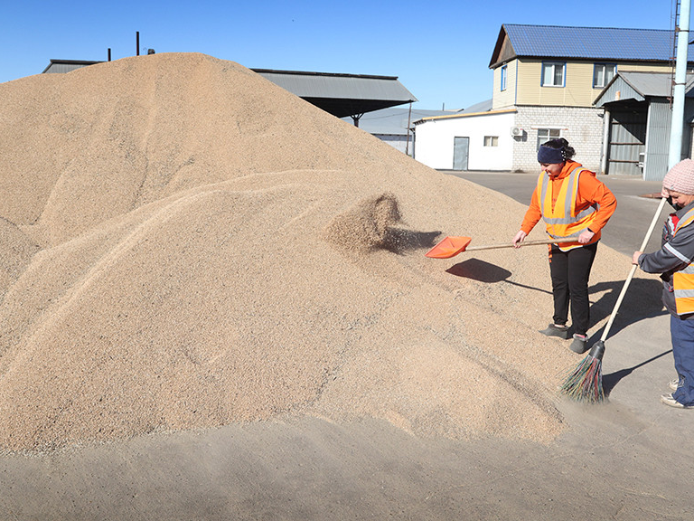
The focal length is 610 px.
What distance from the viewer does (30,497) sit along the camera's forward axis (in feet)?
8.56

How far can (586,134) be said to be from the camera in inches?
1034

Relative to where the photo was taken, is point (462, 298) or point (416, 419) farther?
point (462, 298)

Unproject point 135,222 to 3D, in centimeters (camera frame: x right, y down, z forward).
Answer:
(-193, -35, 550)

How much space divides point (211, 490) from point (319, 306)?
1.72 metres

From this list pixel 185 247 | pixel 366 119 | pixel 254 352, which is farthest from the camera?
pixel 366 119

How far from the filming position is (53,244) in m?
5.57

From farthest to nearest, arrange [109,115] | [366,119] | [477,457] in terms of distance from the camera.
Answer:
1. [366,119]
2. [109,115]
3. [477,457]

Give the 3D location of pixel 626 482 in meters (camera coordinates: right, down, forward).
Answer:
(1.30, 1.03, 2.87)

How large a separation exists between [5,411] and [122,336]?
29.8 inches

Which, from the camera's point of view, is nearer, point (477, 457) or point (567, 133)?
point (477, 457)

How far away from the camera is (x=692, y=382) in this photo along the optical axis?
141 inches

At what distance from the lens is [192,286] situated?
13.5 feet

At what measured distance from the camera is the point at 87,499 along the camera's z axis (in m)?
2.62

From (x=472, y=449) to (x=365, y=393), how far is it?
2.39ft

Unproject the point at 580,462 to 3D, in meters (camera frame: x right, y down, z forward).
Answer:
(1.15, 0.99, 3.03)

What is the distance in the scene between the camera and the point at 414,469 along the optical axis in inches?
115

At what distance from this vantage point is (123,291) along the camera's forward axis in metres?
3.98

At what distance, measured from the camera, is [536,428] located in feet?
10.7

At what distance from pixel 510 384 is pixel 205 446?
1737 mm

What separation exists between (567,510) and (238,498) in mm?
1432

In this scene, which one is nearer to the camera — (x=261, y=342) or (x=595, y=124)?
(x=261, y=342)

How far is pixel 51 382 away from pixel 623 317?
455 centimetres
